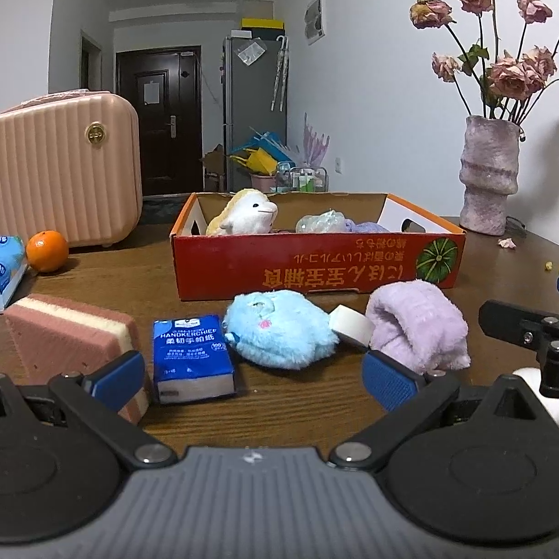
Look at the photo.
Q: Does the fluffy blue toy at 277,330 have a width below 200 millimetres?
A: yes
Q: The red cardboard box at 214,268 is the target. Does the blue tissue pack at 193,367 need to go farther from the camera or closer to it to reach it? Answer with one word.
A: farther
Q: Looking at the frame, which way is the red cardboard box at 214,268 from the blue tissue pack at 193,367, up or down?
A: up
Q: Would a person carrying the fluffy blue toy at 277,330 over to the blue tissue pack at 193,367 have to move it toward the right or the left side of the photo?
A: left
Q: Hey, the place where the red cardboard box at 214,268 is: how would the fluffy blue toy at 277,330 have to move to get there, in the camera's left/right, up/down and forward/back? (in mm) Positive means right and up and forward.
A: -56, 44, 96
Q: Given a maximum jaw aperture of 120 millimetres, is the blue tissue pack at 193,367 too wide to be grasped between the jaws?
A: no
